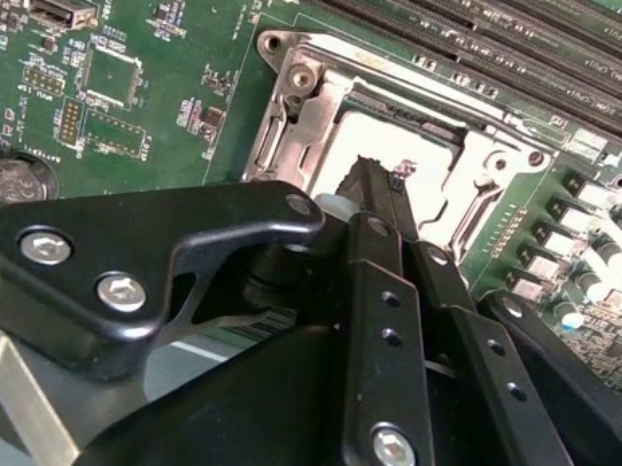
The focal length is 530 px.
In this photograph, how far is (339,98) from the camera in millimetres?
163

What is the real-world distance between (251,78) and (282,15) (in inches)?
0.86

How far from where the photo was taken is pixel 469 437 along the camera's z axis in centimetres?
8.0

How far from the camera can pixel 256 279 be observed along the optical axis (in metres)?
0.11

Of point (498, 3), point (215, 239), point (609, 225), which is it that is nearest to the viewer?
point (215, 239)

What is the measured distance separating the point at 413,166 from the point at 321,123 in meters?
0.03

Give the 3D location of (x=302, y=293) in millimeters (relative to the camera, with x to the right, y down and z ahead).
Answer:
(-2, 13, 112)

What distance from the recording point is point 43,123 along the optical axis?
7.19 inches

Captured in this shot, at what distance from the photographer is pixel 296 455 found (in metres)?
0.07

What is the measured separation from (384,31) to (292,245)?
8.3 centimetres

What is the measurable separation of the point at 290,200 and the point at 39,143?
118 millimetres

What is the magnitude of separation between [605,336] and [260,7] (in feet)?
0.59

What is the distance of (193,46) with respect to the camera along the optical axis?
0.17 metres

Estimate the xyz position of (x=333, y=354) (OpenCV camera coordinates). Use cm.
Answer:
(0.4, 1.9, 8.4)

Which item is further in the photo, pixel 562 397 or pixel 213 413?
pixel 562 397

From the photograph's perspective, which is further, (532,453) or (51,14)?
(51,14)

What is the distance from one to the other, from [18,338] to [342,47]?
124mm

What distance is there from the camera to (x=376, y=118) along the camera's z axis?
0.544ft

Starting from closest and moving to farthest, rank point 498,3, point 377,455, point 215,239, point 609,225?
point 377,455 < point 215,239 < point 498,3 < point 609,225

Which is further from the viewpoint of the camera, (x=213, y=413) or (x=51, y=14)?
(x=51, y=14)

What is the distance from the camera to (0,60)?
0.570 ft

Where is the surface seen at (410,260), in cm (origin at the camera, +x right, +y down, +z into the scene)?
(2.3, 0.6, 12.0)

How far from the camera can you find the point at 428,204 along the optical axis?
7.01 inches
